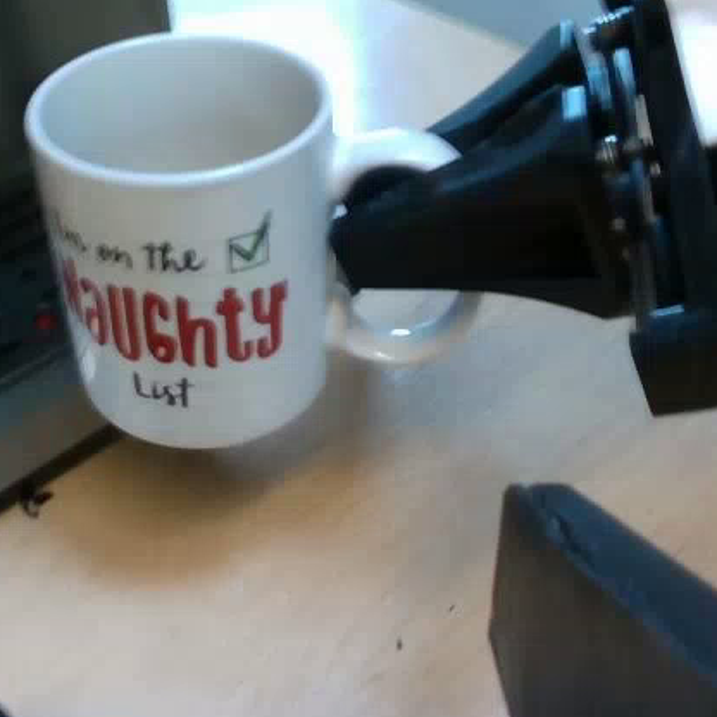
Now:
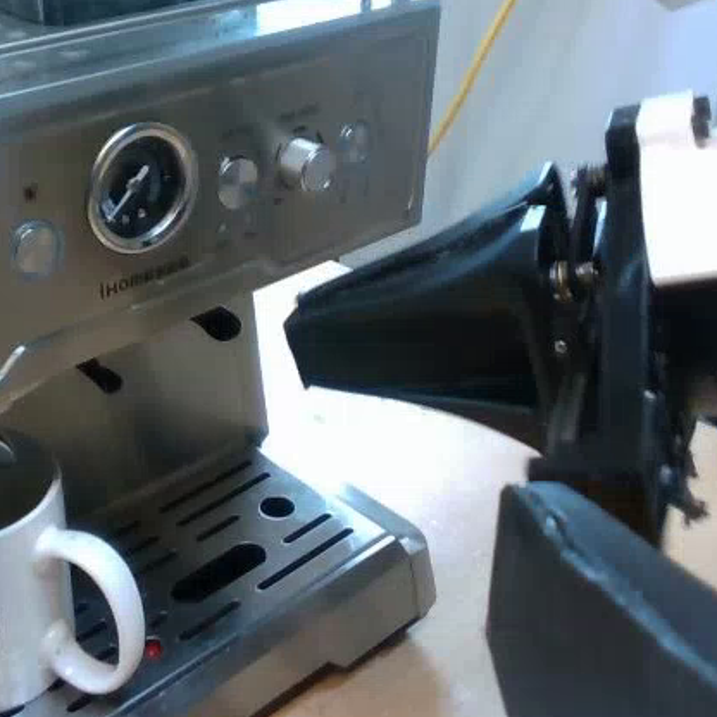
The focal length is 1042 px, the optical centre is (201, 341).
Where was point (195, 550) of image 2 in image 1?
hidden
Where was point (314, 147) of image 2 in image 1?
out of view
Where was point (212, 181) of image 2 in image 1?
out of view
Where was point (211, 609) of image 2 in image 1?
hidden
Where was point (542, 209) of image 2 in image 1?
moved
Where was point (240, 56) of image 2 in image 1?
out of view
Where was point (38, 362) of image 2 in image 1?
out of view
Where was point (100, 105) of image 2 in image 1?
out of view
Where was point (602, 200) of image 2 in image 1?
moved
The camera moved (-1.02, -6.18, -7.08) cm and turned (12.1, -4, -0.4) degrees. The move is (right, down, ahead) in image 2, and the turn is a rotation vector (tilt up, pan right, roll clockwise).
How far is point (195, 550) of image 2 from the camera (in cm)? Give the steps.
In image 1: hidden, so can't triangulate
Estimated depth ≈ 52.5 cm
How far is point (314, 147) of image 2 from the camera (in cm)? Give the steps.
In image 1: out of view, so can't triangulate
Estimated depth ≈ 38.2 cm
